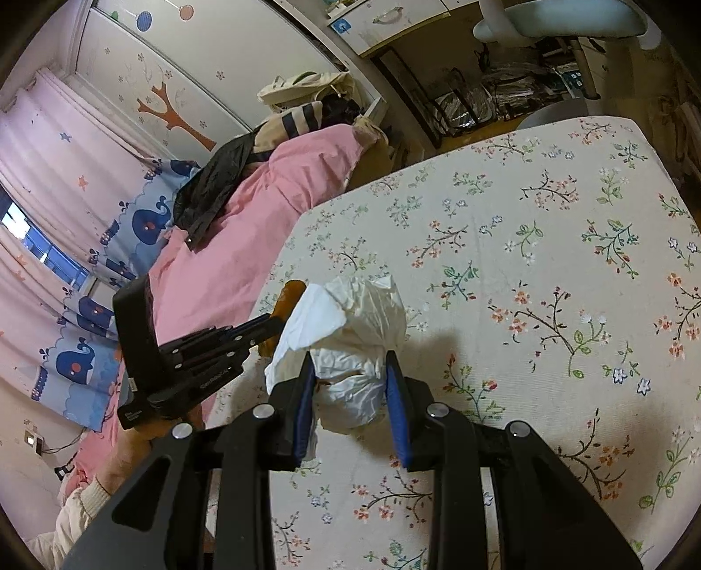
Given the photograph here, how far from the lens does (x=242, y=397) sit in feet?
0.913

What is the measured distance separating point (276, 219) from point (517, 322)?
17.06 inches

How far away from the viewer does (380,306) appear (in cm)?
12.7

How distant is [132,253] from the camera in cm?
108.8

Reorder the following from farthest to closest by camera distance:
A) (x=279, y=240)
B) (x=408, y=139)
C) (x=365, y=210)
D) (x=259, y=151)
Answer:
(x=408, y=139) → (x=259, y=151) → (x=279, y=240) → (x=365, y=210)

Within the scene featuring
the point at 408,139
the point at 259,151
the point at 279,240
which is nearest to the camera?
the point at 279,240

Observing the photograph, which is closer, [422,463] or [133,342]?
[422,463]

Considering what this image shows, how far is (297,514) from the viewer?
151mm

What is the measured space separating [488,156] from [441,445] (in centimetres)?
28.6

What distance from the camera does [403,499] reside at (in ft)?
0.400

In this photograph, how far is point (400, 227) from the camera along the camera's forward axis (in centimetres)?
27.2

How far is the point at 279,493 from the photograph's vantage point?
0.172m

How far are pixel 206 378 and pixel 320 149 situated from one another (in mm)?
540

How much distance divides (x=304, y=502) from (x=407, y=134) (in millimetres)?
1224

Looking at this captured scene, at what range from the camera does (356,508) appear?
0.436 ft

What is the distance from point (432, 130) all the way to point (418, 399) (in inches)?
53.28

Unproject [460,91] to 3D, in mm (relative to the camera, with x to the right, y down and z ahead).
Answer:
(524, -933, 978)

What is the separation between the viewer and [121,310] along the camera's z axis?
13.8cm

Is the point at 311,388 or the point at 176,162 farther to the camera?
the point at 176,162

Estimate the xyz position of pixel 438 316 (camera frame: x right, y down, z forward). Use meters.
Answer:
(0.063, 0.022, 0.186)

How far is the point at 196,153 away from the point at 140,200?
0.436 meters

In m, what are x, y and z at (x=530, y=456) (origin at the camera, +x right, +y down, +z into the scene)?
(0.047, 0.044, 0.048)
